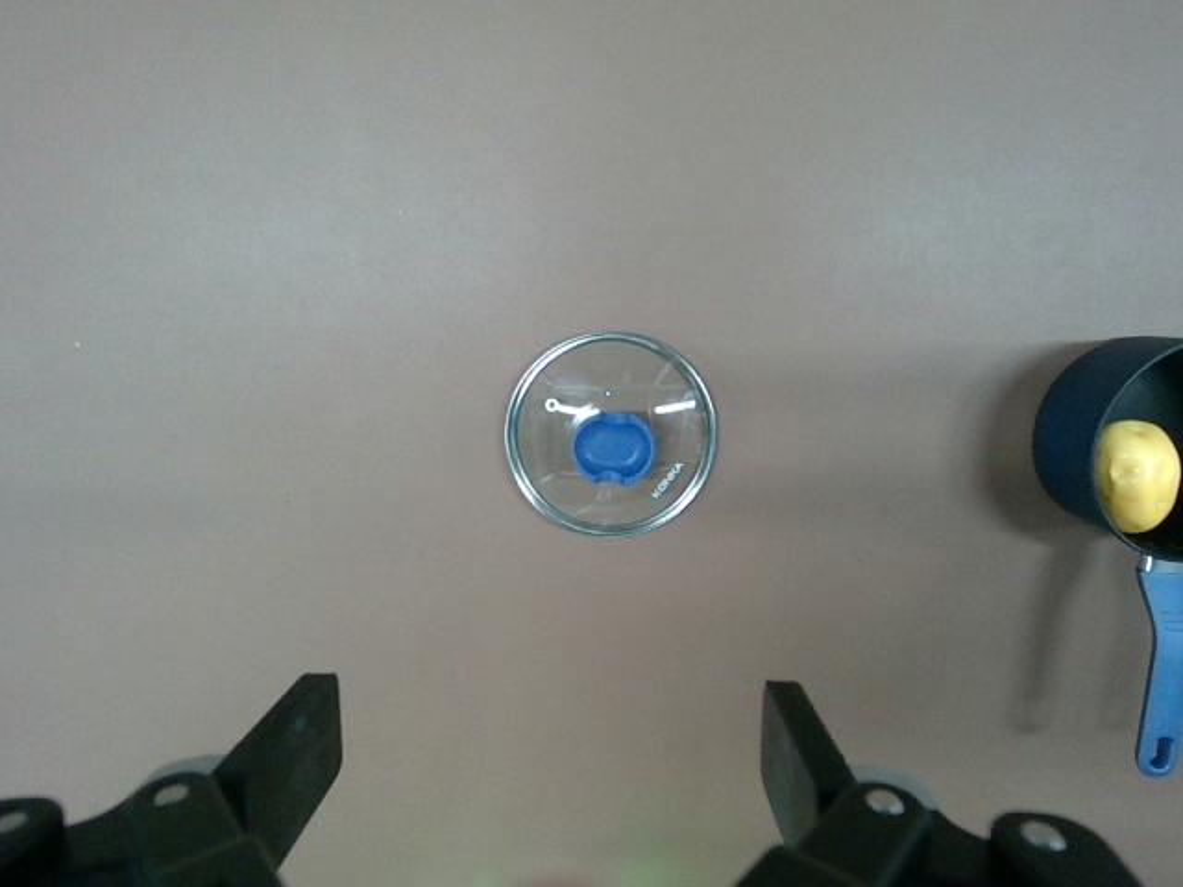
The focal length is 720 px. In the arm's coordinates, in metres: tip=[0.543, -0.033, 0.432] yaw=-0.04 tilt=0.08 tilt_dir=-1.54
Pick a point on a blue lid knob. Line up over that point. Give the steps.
Blue lid knob: at (614, 448)
Going straight down, the gripper lands at: (580, 452)
Offset right in the picture ≈ 0.025 m
Offset up in the picture ≈ 0.003 m
Picture right, in the arm's axes = (cos(yaw), sin(yaw)) = (cos(-0.04), sin(-0.04)) = (0.999, -0.040)
Picture up, in the arm's axes = (-sin(yaw), cos(yaw)) = (0.040, 0.999)
Move = offset right · picture right + offset up · picture up = 0.025 · (0.999, -0.040) + 0.003 · (0.040, 0.999) = (0.025, 0.002) m
Target = tip + move = (0.543, -0.033) + (0.025, 0.002) = (0.568, -0.031) m
Length of the move = √(0.025² + 0.002²) = 0.025 m
Lined up before moving (within 0.02 m)? 0.025 ≥ 0.02, so no
